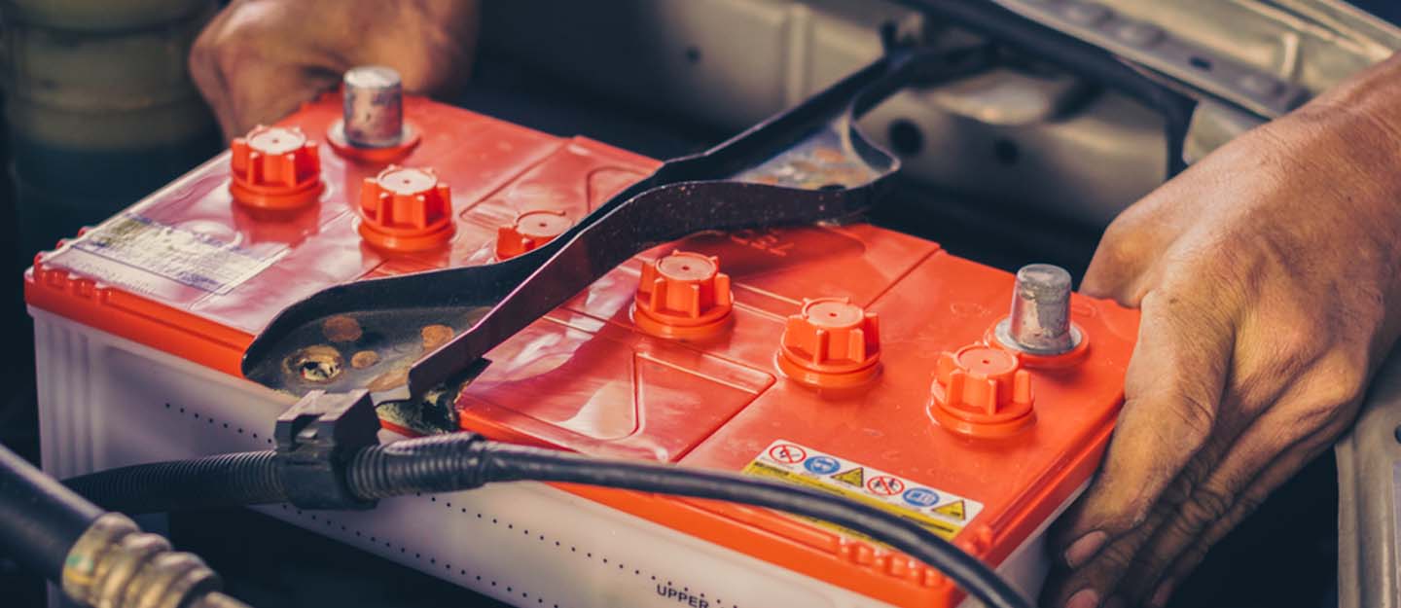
**Question:** For a 6 cm opening, is the battery vent cap @ <983, 392> narrow enough? (Y/N)
**Answer:** Y

**Question:** For a 5 cm opening, is the orange battery cap @ <831, 343> narrow enough? (Y/N)
**Answer:** Y

**Question:** Measure the orange battery cap @ <831, 343> to the battery vent cap @ <983, 392>, straight line. (in cm) Round it.
**Answer:** Around 5 cm, point to point.

